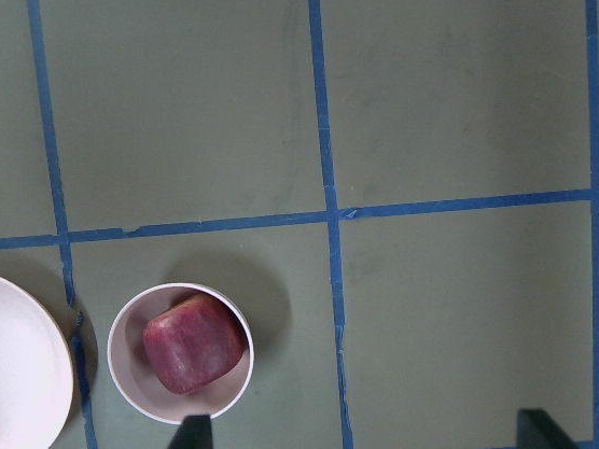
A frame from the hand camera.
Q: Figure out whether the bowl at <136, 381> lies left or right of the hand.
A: left
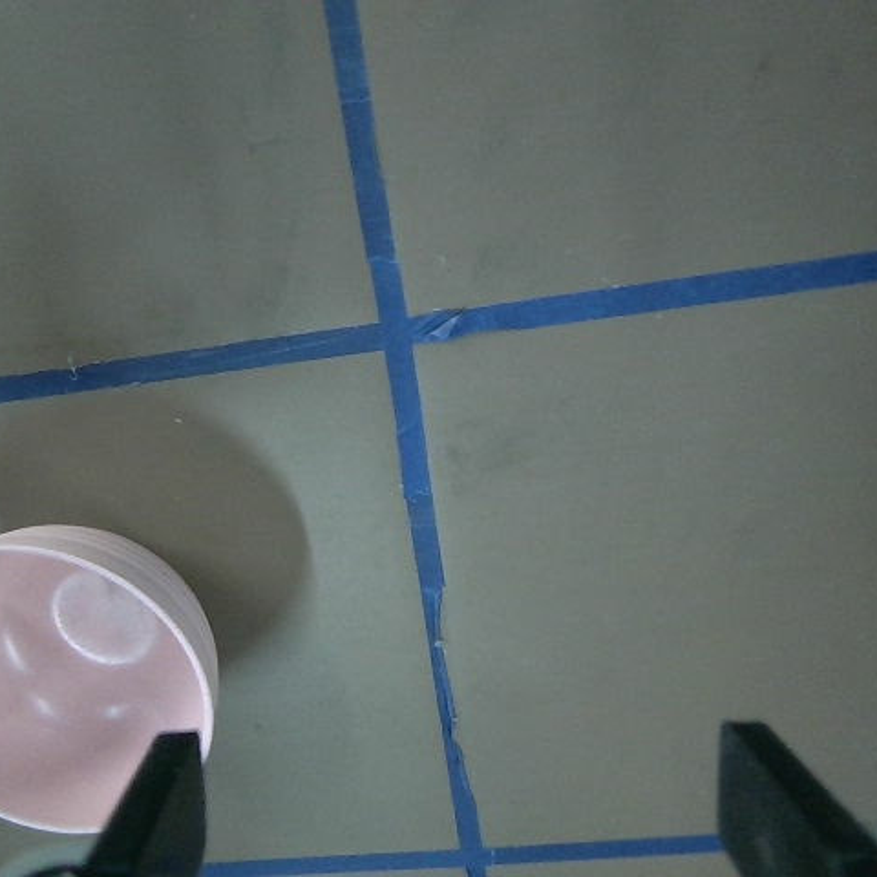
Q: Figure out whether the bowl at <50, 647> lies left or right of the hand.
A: left
